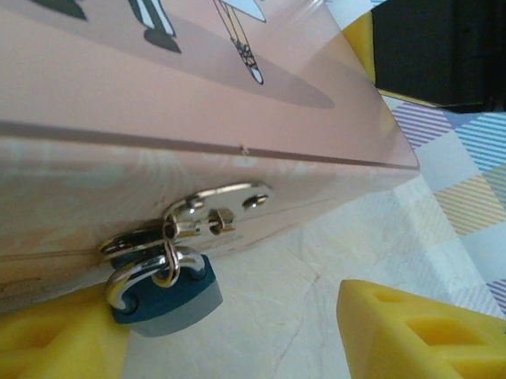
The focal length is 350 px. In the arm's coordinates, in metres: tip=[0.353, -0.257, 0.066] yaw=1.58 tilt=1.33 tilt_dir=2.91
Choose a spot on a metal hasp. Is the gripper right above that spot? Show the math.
Metal hasp: pixel (219, 206)
Spot straight below the gripper: (139, 340)
Offset right in the picture ≈ -0.027 m (measured in the arm's xy plane; from this camera angle, the point appears right of the landing spot)
Offset up in the picture ≈ 0.004 m
Picture right, in the arm's axes = (cos(yaw), sin(yaw)) = (cos(1.58), sin(1.58)) = (-0.009, 1.000)
Picture up, in the arm's axes = (-sin(yaw), cos(yaw)) = (-1.000, -0.009)
Move = offset right * picture right + offset up * picture up = -0.027 * (-0.009, 1.000) + 0.004 * (-1.000, -0.009) = (-0.004, -0.027) m
Goal = tip + move = (0.353, -0.257) + (-0.004, -0.027) = (0.349, -0.284) m
Distance to move = sqrt((-0.004)^2 + (-0.027)^2) = 0.027 m
Lined up (within 0.02 m)? 0.027 >= 0.02, so no
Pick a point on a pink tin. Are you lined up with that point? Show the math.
Pink tin: pixel (130, 87)
Spot straight below the gripper: (139, 340)
Offset right in the picture ≈ -0.056 m
Offset up in the picture ≈ 0.001 m
Picture right, in the arm's axes = (cos(yaw), sin(yaw)) = (cos(1.58), sin(1.58)) = (-0.009, 1.000)
Picture up, in the arm's axes = (-sin(yaw), cos(yaw)) = (-1.000, -0.009)
Move = offset right * picture right + offset up * picture up = -0.056 * (-0.009, 1.000) + 0.001 * (-1.000, -0.009) = (0.000, -0.056) m
Goal = tip + move = (0.353, -0.257) + (0.000, -0.056) = (0.353, -0.313) m
Distance to move = sqrt(0.000^2 + (-0.056)^2) = 0.056 m
Lined up (within 0.02 m)? 0.056 >= 0.02, so no
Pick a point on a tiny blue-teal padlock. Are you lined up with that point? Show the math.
Tiny blue-teal padlock: pixel (170, 295)
Spot straight below the gripper: (139, 340)
Offset right in the picture ≈ -0.022 m (measured in the arm's xy plane; from this camera angle, the point appears right of the landing spot)
Offset up in the picture ≈ -0.007 m (measured in the arm's xy plane; from this camera angle, the point appears above the landing spot)
Picture right, in the arm's axes = (cos(yaw), sin(yaw)) = (cos(1.58), sin(1.58)) = (-0.009, 1.000)
Picture up, in the arm's axes = (-sin(yaw), cos(yaw)) = (-1.000, -0.009)
Move = offset right * picture right + offset up * picture up = -0.022 * (-0.009, 1.000) + (-0.007) * (-1.000, -0.009) = (0.007, -0.022) m
Goal = tip + move = (0.353, -0.257) + (0.007, -0.022) = (0.360, -0.279) m
Distance to move = sqrt(0.007^2 + (-0.022)^2) = 0.023 m
Lined up (within 0.02 m)? 0.023 >= 0.02, so no
